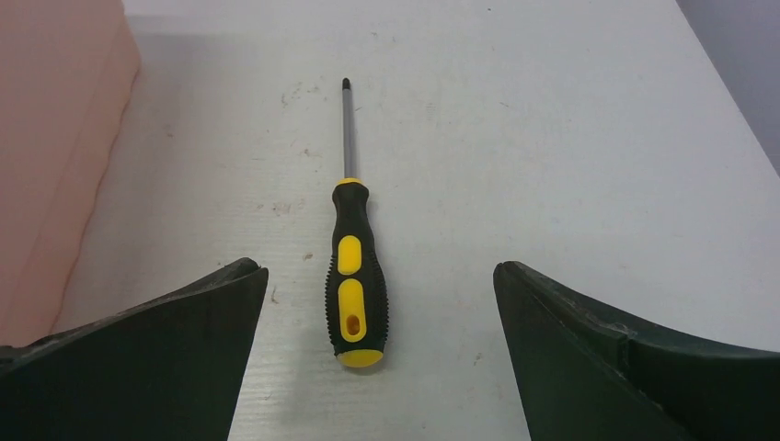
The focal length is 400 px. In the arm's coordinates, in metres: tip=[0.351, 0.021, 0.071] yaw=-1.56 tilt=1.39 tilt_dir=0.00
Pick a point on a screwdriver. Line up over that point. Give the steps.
Screwdriver: pixel (354, 275)
Where the gripper would land: (377, 302)
Offset right in the picture: about -0.011 m
Offset up in the picture: about 0.013 m
Picture right, in the arm's axes = (cos(yaw), sin(yaw)) = (cos(-1.56), sin(-1.56)) = (0.011, -1.000)
Picture up, in the arm's axes = (-sin(yaw), cos(yaw)) = (1.000, 0.011)
Move = offset right * picture right + offset up * picture up = -0.011 * (0.011, -1.000) + 0.013 * (1.000, 0.011) = (0.013, 0.011) m
Goal = tip + move = (0.351, 0.021) + (0.013, 0.011) = (0.364, 0.032) m
Length of the move = sqrt(0.013^2 + 0.011^2) = 0.017 m
Already lined up (within 0.02 m)? 0.017 < 0.02, so yes
